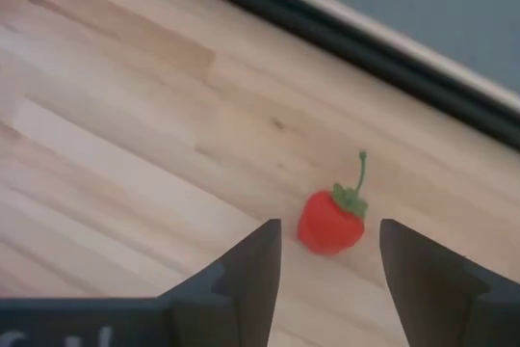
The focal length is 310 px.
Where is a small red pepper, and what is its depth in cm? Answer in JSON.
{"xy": [330, 226], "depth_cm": 18.9}
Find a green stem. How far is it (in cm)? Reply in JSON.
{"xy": [362, 153], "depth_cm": 22.3}
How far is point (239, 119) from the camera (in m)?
0.226
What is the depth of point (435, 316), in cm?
7.1
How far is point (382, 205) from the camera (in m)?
0.223
